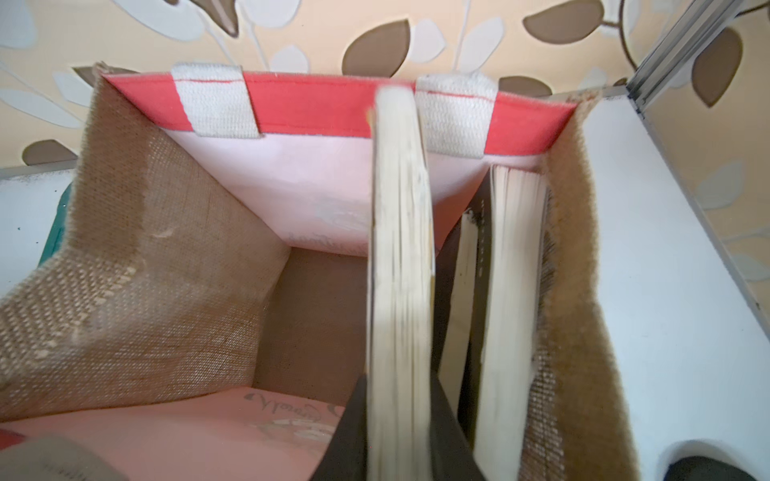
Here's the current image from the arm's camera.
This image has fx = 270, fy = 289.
> Which way is the canvas bag @ [146, 270], left or right of the gripper jaws?
left
> How much should the claw move across and up or down to aim at the upright book @ [400, 249]? No need to be exact.
0 cm to the right and 5 cm up
> How far must I push the gripper forward so the fingertips line up with the canvas bag @ [146, 270]? No need to be exact.
about 7 cm
> Compute the depth of the upright book @ [400, 249] in camera coordinates. No need to be exact.
about 8 cm
